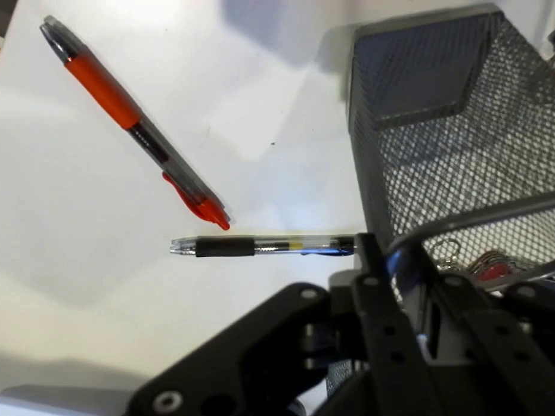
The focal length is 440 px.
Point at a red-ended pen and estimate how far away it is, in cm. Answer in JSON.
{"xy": [69, 48], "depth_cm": 19.8}
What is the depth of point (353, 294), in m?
0.12
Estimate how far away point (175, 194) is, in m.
0.27
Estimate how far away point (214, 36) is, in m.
0.21
